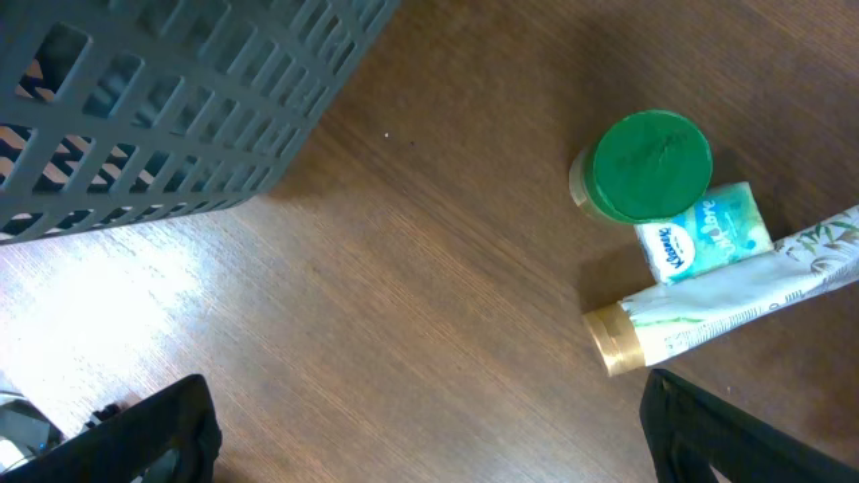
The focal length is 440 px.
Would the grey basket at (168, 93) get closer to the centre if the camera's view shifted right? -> no
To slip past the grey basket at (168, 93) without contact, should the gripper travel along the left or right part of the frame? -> right
